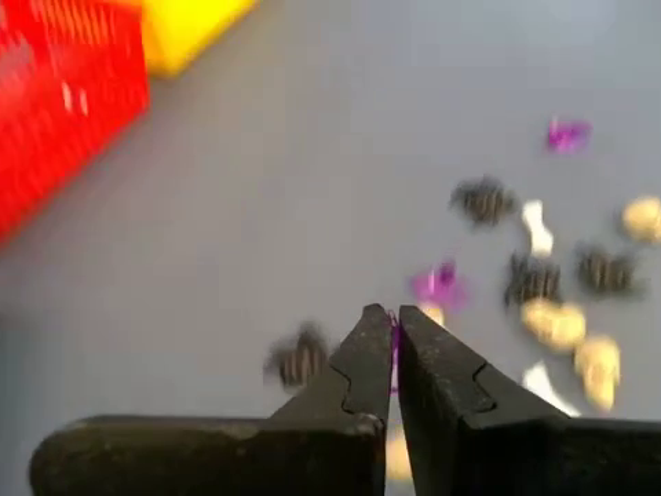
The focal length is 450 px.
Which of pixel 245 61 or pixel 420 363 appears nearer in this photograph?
pixel 420 363

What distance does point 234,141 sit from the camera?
25.6cm

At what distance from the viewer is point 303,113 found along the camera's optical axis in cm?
26.8

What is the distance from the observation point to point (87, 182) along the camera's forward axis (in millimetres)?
239

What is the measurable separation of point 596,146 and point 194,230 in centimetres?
22.5

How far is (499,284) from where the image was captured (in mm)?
202

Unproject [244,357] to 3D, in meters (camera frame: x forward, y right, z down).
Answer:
(0.185, -0.036, 0.045)

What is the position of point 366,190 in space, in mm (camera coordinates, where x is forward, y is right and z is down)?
(234, 19, -30)

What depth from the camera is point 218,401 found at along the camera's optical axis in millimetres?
175

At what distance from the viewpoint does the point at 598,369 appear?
170mm

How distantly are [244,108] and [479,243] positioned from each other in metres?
0.16

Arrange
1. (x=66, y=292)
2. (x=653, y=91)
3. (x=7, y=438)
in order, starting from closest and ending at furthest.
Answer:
(x=7, y=438) < (x=66, y=292) < (x=653, y=91)

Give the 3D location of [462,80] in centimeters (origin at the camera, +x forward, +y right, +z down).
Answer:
(28.4, 8.4, -10.7)

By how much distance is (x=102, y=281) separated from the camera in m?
0.20

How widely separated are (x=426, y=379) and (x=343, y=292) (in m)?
0.13

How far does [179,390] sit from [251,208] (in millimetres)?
95

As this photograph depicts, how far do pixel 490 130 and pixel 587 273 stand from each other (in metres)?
0.10

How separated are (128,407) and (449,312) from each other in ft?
0.45

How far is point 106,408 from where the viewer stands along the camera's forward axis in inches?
6.83

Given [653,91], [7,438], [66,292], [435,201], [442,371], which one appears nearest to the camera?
[442,371]

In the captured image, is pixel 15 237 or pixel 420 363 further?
pixel 15 237

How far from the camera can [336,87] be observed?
0.924 ft

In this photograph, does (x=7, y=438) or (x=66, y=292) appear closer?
(x=7, y=438)
